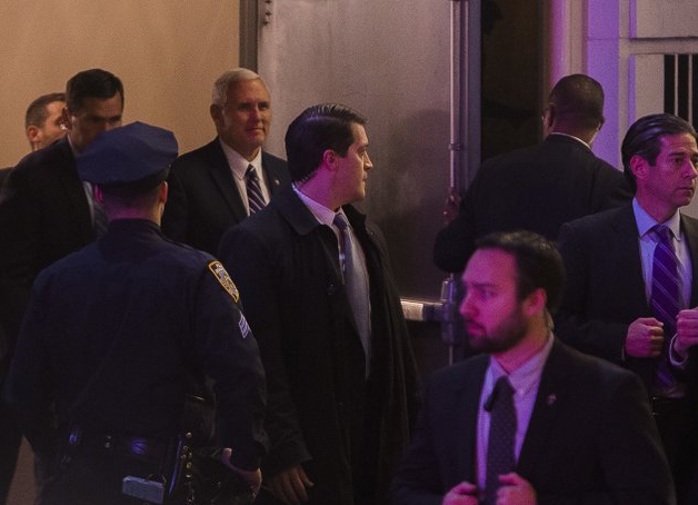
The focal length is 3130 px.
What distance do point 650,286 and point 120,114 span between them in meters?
3.26

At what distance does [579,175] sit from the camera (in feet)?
39.3

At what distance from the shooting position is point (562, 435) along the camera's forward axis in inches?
269

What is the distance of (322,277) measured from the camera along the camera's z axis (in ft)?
33.1

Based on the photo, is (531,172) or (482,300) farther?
(531,172)

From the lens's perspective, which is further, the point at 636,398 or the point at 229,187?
the point at 229,187

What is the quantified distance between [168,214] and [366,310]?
7.73 ft

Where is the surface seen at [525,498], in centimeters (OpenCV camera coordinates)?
(38, 53, 670)

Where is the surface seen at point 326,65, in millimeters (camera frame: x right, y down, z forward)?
(-103, -846, 14145)

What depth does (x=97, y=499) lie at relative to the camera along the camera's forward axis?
8.51 meters

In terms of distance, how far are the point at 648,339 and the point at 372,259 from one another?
98 cm

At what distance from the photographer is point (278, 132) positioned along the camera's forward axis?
14.5m

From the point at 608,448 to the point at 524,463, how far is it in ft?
0.61

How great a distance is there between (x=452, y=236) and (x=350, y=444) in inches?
97.0

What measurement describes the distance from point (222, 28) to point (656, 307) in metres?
6.87

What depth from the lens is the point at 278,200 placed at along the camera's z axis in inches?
402

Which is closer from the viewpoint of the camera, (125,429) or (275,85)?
(125,429)

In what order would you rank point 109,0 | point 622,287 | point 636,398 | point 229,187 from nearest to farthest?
point 636,398
point 622,287
point 229,187
point 109,0

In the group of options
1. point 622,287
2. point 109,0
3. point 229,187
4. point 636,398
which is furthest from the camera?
point 109,0

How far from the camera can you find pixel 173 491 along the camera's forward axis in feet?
28.0

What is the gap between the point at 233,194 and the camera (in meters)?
12.7

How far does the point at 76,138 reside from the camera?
12.8 meters

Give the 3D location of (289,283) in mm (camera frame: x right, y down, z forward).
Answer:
(-190, 98, 10010)
